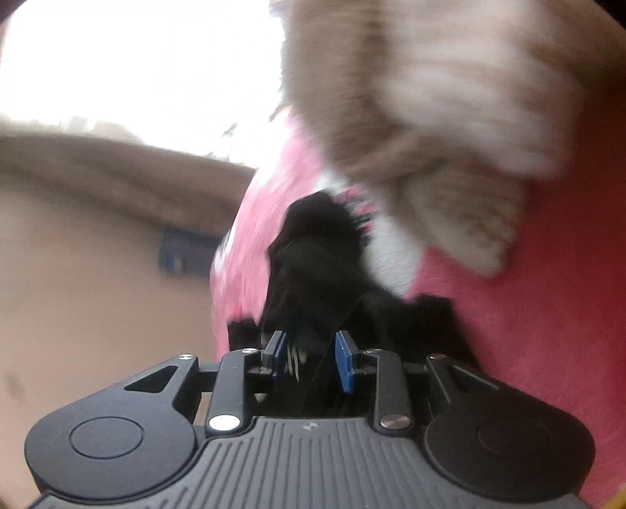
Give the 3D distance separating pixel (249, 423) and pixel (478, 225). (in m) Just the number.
0.146

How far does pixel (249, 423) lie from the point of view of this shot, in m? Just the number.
0.057

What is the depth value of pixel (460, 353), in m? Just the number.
0.147

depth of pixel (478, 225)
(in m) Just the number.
0.140

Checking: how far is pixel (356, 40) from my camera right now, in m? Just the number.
0.141

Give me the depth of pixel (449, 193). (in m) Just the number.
0.148

